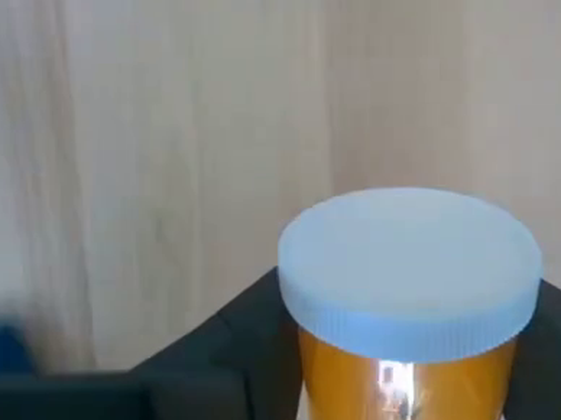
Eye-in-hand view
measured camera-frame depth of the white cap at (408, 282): 6.8 centimeters.
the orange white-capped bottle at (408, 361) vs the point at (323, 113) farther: The point at (323, 113).
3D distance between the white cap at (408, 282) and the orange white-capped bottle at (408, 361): 1.1 centimeters.
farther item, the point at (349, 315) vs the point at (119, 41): The point at (119, 41).
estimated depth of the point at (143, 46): 17.6 centimeters.
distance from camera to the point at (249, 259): 17.2 centimeters.
